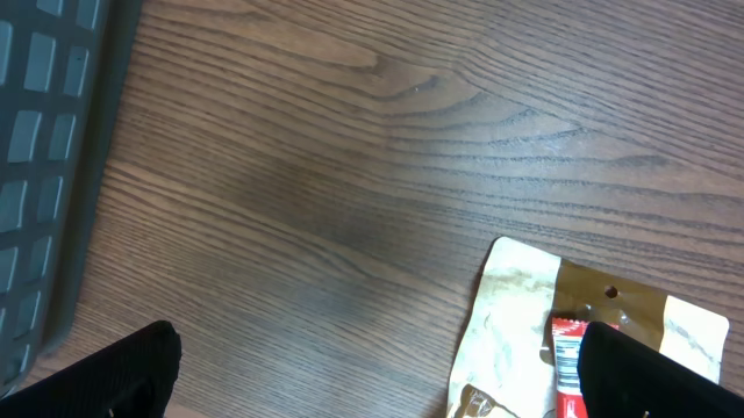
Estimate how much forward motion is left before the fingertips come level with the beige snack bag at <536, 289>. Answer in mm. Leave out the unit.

124

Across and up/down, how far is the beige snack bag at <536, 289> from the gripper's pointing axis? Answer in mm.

right by 104; down by 80

